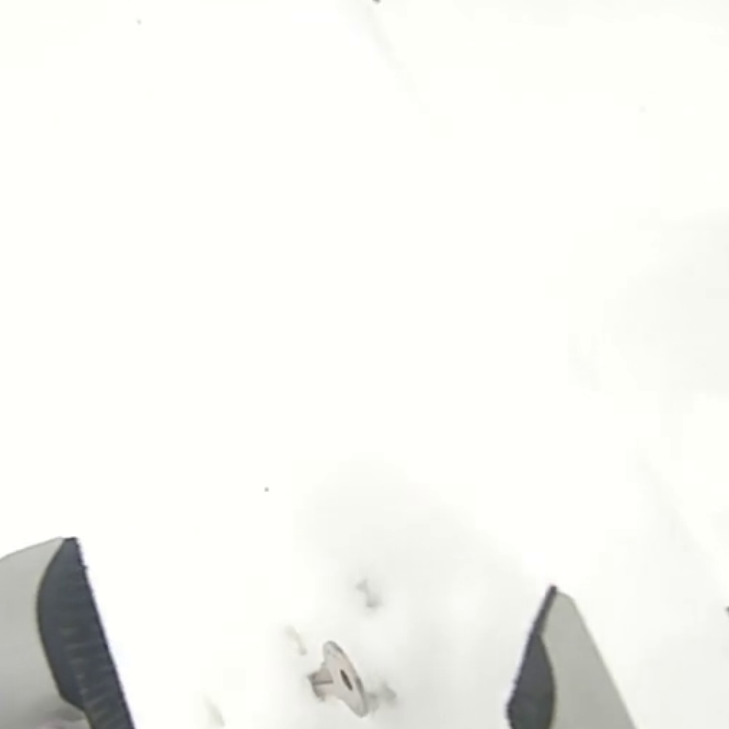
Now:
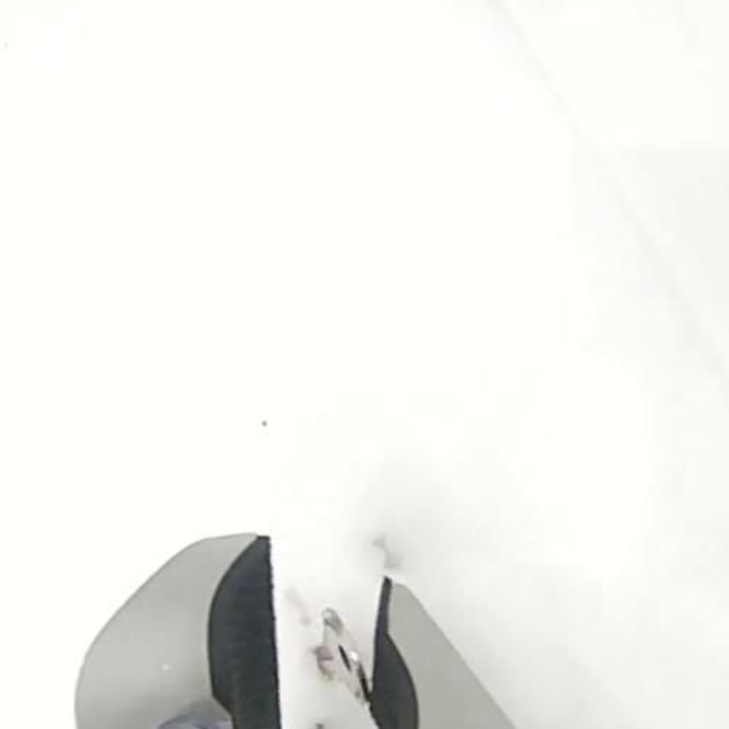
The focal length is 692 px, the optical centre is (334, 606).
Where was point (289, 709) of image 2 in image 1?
[285, 727]
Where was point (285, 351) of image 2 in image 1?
[281, 427]
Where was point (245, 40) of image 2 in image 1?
[248, 174]
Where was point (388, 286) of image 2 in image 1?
[366, 375]
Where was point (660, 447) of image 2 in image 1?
[587, 506]
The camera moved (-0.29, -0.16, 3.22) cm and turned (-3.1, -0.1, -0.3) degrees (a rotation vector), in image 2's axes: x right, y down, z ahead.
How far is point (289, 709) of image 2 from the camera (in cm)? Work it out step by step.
In image 1: (285, 727)
Lens distortion: small
Without the rotation = (285, 727) rotated by (3.1, 0.1, 0.3) degrees = (286, 688)
Parallax in y = 688 − 709 = -21 px
Pixels from centre = 688 − 606 = 82 px
Depth = (focal length × move down − pixels from centre × move ahead) / parallax = (692 × (-0.16) − 82 × 3.22) / (-21) = (-110.72 − 264.04) / (-21) = -374.76 / (-21) = 17.8 cm
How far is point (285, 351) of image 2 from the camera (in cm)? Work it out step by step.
In image 1: (281, 427)
Lens distortion: small
Without the rotation = (281, 427) rotated by (3.1, 0.1, 0.3) degrees = (282, 386)
Parallax in y = 386 − 351 = 35 px
Pixels from centre = 386 − 606 = -220 px
Depth = (focal length × move down − pixels from centre × move ahead) / parallax = (692 × (-0.16) − (-220) × 3.22) / 35 = (-110.72 − (-708.4)) / 35 = 597.68 / 35 = 17.1 cm
